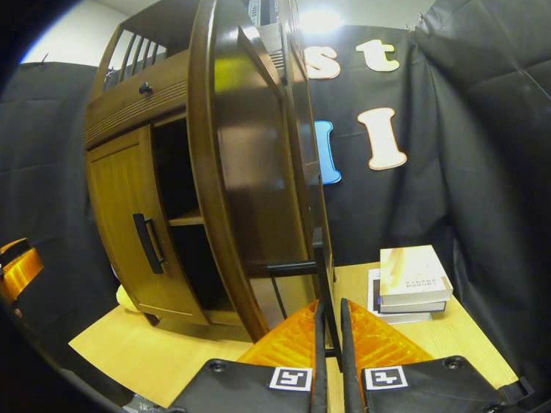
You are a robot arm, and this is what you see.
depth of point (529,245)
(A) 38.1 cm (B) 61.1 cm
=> A
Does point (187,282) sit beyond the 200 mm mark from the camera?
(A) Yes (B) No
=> A
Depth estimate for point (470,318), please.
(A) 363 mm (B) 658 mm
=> A
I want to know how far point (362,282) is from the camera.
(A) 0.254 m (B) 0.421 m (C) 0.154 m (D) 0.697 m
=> D
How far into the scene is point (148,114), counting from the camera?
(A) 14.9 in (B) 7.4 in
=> A
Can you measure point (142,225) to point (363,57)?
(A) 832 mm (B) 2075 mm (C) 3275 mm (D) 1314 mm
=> D
